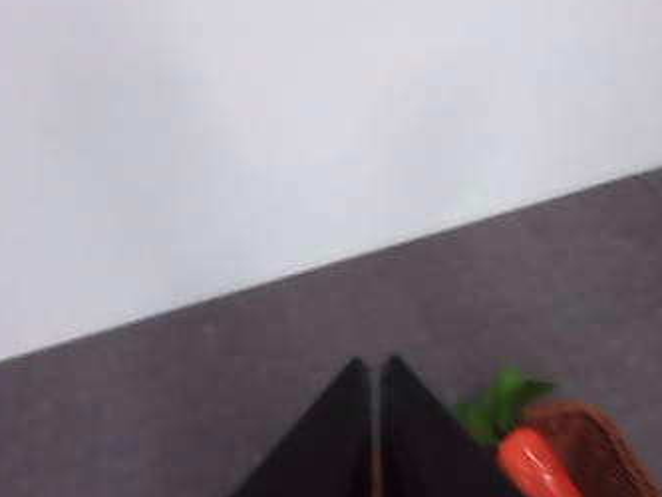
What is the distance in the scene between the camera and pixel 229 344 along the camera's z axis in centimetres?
86.5

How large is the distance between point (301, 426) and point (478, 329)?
755 millimetres

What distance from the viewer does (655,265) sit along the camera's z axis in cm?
88.0

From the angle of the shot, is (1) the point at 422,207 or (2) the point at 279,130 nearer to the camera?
(2) the point at 279,130

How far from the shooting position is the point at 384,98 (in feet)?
2.74

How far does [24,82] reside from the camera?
72.3cm

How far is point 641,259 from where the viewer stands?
888mm

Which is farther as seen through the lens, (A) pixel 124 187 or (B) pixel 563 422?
(A) pixel 124 187

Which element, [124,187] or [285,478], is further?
[124,187]

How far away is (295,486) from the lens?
3.52 inches

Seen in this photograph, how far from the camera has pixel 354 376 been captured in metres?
0.12

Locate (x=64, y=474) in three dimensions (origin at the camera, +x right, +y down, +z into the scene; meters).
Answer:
(-0.217, 0.183, 0.774)

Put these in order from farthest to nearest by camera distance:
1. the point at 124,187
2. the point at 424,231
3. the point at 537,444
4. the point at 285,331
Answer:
the point at 424,231 → the point at 285,331 → the point at 124,187 → the point at 537,444

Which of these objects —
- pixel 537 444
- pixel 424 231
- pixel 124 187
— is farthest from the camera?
pixel 424 231

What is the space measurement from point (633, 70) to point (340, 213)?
337 millimetres

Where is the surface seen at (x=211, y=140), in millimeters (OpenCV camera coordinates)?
(-107, -97, 807)

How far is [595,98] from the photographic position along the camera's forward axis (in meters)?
0.92

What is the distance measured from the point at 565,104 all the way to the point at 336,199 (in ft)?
0.84

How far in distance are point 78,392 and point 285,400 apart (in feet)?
0.62

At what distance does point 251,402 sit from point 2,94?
1.084 ft

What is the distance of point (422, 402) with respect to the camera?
107mm

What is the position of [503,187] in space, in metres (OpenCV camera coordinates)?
(0.184, -0.064, 0.952)

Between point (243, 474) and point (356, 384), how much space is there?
0.66 metres
